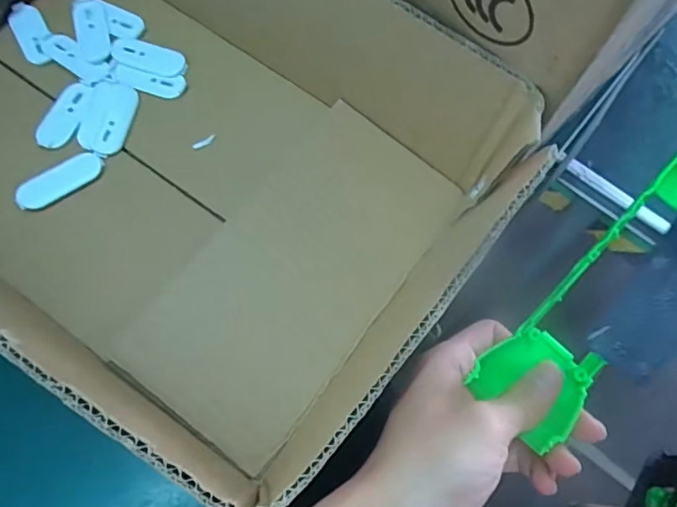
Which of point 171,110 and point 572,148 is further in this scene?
point 572,148

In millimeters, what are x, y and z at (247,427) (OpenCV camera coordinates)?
(-45, 86, 256)

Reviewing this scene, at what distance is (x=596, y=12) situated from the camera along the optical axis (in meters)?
0.195

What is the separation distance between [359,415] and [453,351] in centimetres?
9.1

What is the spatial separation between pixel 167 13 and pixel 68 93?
0.085 meters

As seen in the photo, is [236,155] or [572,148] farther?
[572,148]

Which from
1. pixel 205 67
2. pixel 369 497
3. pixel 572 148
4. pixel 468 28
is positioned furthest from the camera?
pixel 572 148

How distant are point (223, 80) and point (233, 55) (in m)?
0.019

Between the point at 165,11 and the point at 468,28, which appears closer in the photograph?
the point at 468,28

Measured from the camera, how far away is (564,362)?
0.848 feet

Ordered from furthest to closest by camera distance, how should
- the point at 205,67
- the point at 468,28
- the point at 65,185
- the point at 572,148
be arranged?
the point at 572,148 > the point at 205,67 > the point at 65,185 > the point at 468,28

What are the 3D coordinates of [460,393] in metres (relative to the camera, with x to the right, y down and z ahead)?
(0.058, 0.067, 0.249)

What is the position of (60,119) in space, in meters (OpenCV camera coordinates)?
(-0.170, -0.082, 0.318)

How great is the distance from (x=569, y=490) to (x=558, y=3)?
0.995 metres

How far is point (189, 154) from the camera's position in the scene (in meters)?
0.317

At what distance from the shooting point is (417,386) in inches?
10.01

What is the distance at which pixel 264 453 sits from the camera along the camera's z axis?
0.833ft

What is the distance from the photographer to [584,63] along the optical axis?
0.714 feet

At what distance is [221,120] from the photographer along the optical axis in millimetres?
325

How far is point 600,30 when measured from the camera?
0.656 ft

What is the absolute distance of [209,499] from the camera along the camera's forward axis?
0.564 ft

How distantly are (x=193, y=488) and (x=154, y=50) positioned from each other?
0.275 meters

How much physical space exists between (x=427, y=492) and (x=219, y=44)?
288mm
